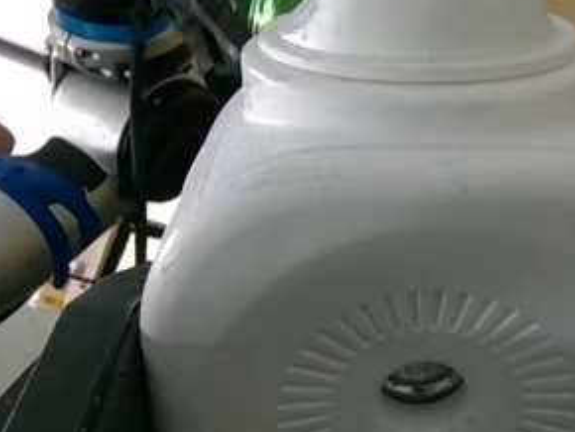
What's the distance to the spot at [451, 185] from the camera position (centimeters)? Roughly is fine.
7

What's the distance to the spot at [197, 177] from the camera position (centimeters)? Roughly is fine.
8

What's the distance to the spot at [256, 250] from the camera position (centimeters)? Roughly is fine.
7

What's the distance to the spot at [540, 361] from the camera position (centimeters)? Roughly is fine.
7

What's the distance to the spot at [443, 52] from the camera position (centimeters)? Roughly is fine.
7

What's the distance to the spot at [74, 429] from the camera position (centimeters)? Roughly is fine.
6

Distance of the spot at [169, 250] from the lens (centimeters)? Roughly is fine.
7

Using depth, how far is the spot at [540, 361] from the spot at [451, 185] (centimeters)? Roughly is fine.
2

